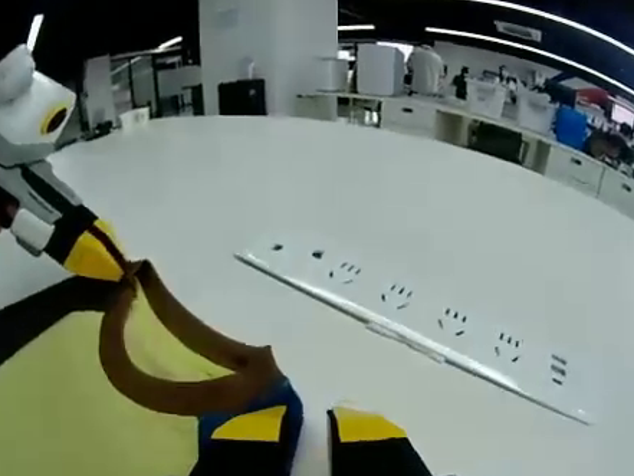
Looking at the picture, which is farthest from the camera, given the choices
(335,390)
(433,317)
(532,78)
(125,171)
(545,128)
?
(532,78)

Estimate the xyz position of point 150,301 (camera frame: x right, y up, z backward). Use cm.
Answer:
(-11.5, -4.1, -18.4)

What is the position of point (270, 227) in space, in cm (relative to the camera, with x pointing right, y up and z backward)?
(-4.2, 1.0, -27.9)

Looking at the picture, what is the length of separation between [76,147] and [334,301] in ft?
4.783

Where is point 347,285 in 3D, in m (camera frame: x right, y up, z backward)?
(0.021, -0.033, -0.209)

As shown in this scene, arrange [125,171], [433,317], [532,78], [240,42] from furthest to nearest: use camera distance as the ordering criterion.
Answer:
1. [532,78]
2. [240,42]
3. [125,171]
4. [433,317]

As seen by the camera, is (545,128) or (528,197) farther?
(545,128)

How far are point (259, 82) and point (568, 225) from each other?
2526 mm

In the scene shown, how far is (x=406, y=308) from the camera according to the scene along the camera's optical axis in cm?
18.8

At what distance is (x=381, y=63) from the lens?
187.6 cm

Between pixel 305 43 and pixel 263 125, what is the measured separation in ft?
7.463

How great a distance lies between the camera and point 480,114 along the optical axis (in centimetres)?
164.5

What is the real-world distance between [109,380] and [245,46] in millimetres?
2914

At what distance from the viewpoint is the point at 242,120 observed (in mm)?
898

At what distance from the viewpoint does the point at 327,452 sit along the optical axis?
0.355 feet

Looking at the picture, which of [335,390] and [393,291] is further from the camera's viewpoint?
[393,291]

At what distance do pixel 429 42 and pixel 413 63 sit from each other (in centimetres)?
328.1

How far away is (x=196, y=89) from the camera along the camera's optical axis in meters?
3.046

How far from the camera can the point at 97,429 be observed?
10.1 cm

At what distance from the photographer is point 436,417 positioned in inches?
4.73

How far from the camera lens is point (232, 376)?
0.137 meters

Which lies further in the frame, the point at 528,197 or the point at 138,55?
the point at 138,55

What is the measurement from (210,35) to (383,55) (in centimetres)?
181.6
